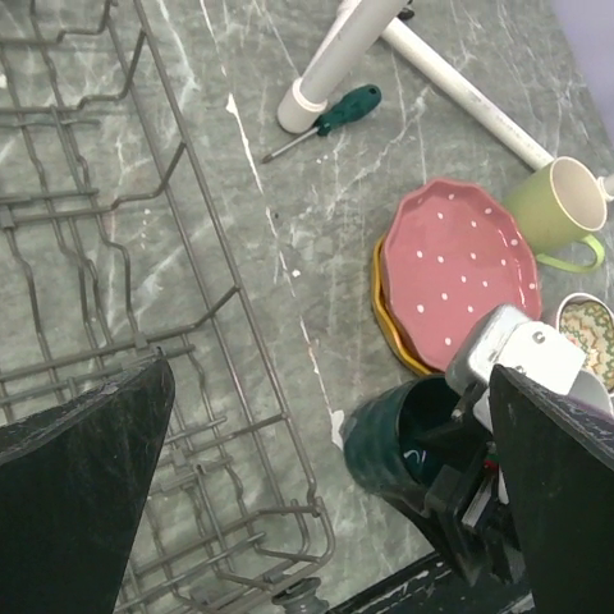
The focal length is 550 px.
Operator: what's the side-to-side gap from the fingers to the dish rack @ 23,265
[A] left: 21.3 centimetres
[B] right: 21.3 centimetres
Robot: A
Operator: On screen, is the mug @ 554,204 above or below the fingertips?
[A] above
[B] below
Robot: A
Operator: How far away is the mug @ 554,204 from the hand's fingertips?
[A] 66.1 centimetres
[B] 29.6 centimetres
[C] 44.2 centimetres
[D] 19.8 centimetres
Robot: C
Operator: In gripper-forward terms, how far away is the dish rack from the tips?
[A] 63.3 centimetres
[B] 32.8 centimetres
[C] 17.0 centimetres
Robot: C
